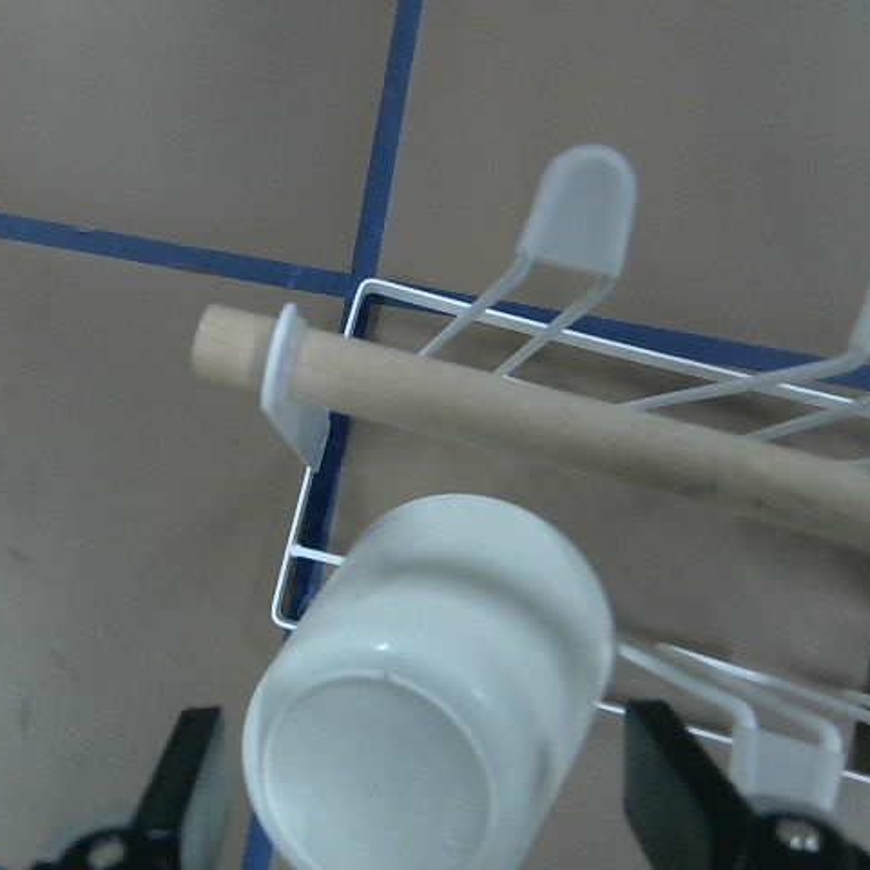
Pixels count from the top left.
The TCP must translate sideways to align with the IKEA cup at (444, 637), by 0.5 centimeters right.
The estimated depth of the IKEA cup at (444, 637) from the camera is 16.3 centimeters.
